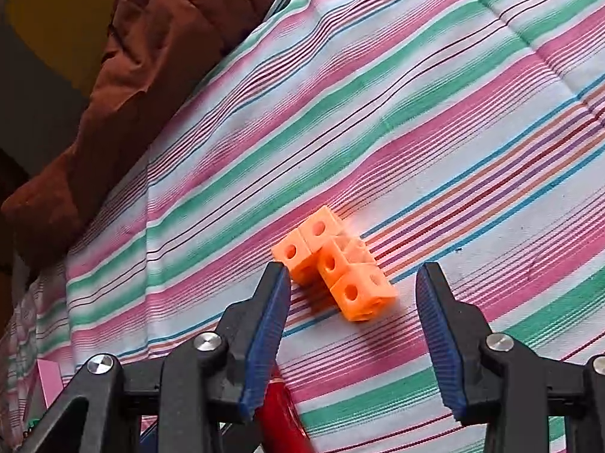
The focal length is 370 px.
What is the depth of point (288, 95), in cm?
26.8
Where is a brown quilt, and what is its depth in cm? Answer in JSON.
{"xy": [188, 2], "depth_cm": 32.3}
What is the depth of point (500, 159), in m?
0.17
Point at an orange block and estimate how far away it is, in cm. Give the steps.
Position in the image: (292, 251)
Edges: (283, 239), (313, 280)
Size in pixels = sqrt((313 - 283)^2 + (280 - 239)^2) = 51 px
True size ≈ 2.7 cm
Depth = focal length * true size / size in pixels = 370 * 2.7 / 51 = 19.6 cm
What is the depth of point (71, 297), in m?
0.31
